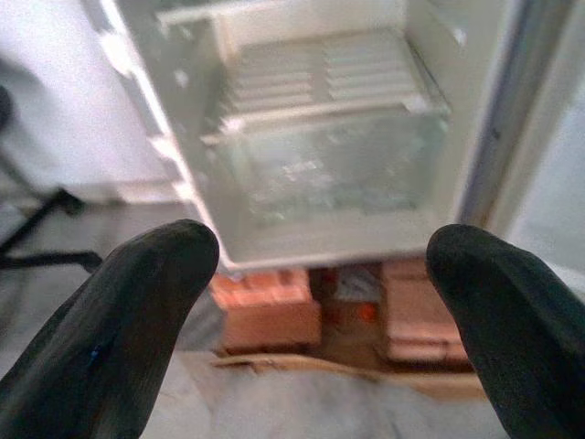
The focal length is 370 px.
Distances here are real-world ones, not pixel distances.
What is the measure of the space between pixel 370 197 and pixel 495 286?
0.630m

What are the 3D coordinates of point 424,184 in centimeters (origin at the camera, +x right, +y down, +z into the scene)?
(23.5, -6.2, 66.5)

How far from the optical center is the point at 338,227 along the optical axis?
27.69 inches

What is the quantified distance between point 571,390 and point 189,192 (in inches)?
20.40

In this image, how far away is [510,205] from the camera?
1.370 ft

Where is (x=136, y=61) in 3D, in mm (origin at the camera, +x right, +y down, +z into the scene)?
(-168, -169, 396)

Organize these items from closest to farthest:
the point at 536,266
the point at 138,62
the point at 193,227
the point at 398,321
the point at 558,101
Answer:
the point at 536,266
the point at 193,227
the point at 558,101
the point at 138,62
the point at 398,321

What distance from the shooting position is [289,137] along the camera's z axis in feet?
1.947

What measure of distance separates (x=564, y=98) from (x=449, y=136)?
0.244 m

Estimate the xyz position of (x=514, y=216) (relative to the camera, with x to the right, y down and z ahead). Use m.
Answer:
(0.244, -0.003, 0.408)

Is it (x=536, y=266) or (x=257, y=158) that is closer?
(x=536, y=266)

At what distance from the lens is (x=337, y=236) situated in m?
0.690

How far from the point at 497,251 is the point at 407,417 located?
28.99 inches

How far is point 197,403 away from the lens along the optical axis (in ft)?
2.508

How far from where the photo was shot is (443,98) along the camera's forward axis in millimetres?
538

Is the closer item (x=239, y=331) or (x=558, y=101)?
(x=558, y=101)

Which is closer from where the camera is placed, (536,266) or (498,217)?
(536,266)

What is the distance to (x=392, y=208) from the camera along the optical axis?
703 mm

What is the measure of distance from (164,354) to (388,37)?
701mm

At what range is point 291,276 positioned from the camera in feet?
2.437

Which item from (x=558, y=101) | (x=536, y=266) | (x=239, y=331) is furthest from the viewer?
(x=239, y=331)

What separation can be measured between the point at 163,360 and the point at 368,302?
81.5 cm

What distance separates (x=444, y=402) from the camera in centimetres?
69.8
